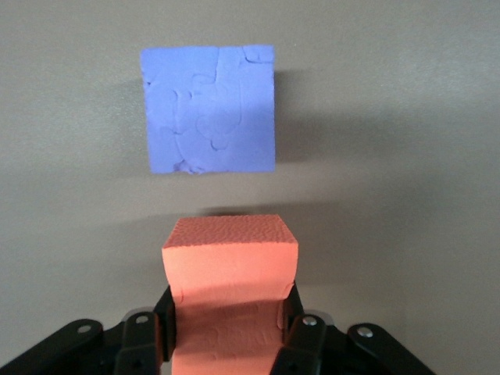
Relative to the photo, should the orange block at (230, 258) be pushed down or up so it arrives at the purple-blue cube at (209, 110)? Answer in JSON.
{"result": "up"}

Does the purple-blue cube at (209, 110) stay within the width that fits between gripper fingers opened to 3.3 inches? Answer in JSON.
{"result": true}

